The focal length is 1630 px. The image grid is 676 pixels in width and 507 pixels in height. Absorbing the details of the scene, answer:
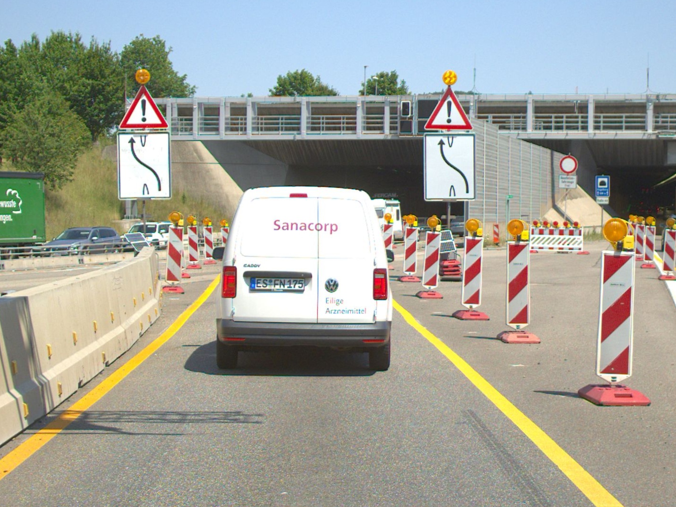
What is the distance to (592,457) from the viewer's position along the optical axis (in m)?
10.5

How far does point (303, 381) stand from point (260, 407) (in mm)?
1992

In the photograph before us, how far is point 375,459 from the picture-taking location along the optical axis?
10433 millimetres

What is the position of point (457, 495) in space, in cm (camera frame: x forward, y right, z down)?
(904, 66, 133)

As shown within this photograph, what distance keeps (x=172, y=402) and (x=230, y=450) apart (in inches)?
109

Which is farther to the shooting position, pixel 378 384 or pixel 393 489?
pixel 378 384

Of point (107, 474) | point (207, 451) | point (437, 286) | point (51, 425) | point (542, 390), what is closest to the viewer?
point (107, 474)

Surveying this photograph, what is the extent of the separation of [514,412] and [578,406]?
2.82 feet

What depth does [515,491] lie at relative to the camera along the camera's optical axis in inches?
360

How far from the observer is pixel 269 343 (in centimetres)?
1532

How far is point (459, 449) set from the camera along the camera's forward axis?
1089cm

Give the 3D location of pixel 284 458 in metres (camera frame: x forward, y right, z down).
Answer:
(10.35, -0.34, 1.29)

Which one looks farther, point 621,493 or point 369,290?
point 369,290

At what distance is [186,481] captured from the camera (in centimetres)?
945

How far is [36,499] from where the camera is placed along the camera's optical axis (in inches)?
346

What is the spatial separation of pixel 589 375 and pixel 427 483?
7183mm

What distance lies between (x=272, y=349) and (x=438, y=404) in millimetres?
2998

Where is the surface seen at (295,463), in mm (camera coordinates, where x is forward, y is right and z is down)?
(10164, -265, 1298)

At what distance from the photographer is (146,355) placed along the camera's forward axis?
17609 mm

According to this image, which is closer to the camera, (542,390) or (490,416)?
(490,416)

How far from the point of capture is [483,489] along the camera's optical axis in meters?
9.29

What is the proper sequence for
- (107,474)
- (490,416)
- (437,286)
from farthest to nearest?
(437,286) → (490,416) → (107,474)

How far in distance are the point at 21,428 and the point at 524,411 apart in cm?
419
